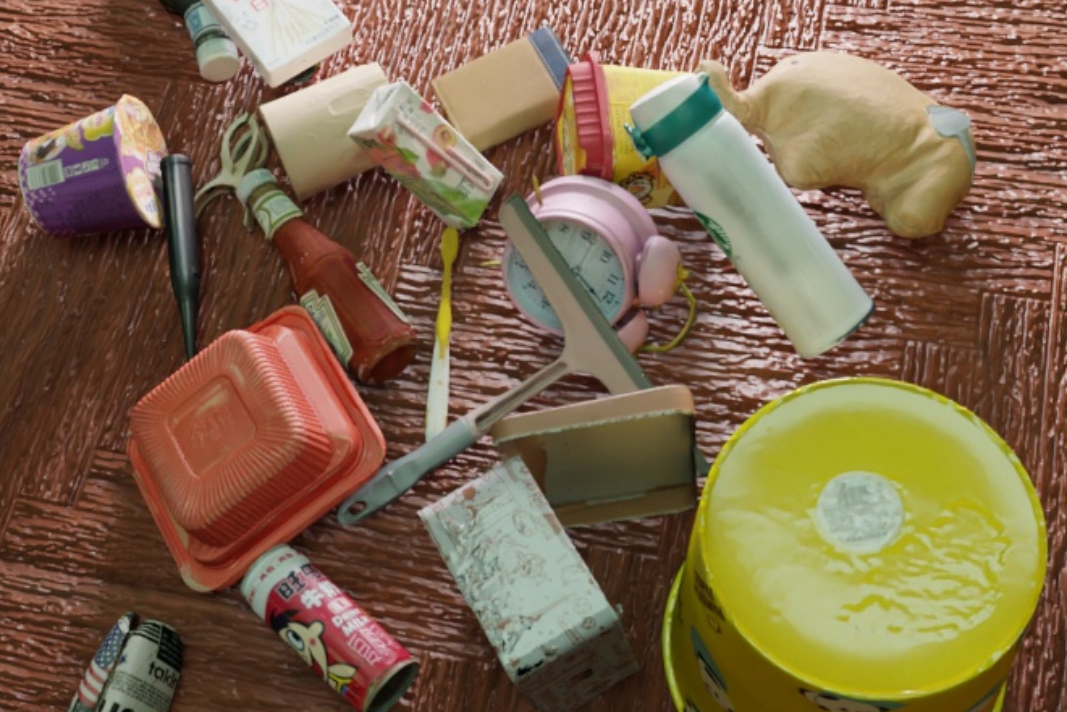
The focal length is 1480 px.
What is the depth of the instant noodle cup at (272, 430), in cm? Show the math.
Edges: (152, 519), (346, 372)
Physical size ~ 18.0 cm
Size in pixels = sqrt((346 - 152)**2 + (519 - 372)**2) = 243 px
Depth = focal length * physical size / size in pixels = 1480 * 18.0 / 243 = 109.6 cm
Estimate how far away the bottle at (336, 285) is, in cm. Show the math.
Edges: (284, 218), (399, 375)
Physical size ~ 15.3 cm
Size in pixels = sqrt((399 - 284)**2 + (375 - 218)**2) = 195 px
Depth = focal length * physical size / size in pixels = 1480 * 15.3 / 195 = 116.1 cm
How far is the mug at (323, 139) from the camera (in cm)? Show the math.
Edges: (266, 128), (388, 79)
Physical size ~ 10.9 cm
Size in pixels = sqrt((388 - 266)**2 + (128 - 79)**2) = 131 px
Depth = focal length * physical size / size in pixels = 1480 * 10.9 / 131 = 123.1 cm
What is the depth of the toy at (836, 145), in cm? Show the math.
Edges: (698, 66), (970, 188)
Physical size ~ 22.7 cm
Size in pixels = sqrt((970 - 698)**2 + (188 - 66)**2) = 298 px
Depth = focal length * physical size / size in pixels = 1480 * 22.7 / 298 = 112.7 cm
